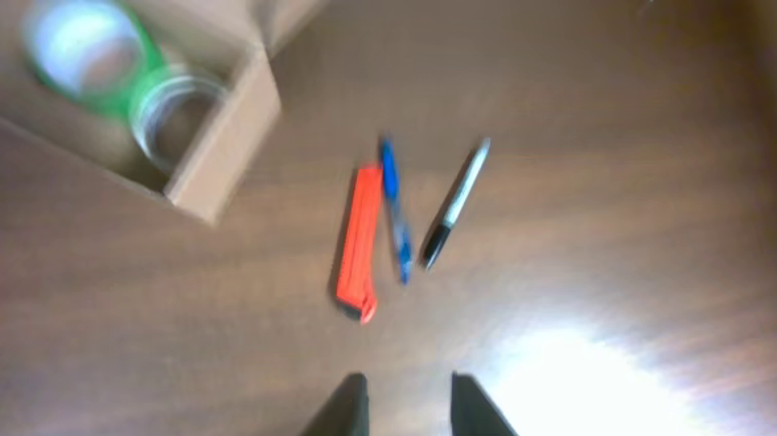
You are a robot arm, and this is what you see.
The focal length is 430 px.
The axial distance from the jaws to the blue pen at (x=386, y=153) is 34.9 centimetres.
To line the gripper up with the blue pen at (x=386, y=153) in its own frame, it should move 2.7 centimetres to the left and 3.1 centimetres down.
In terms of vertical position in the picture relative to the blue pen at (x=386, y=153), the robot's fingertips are further down.
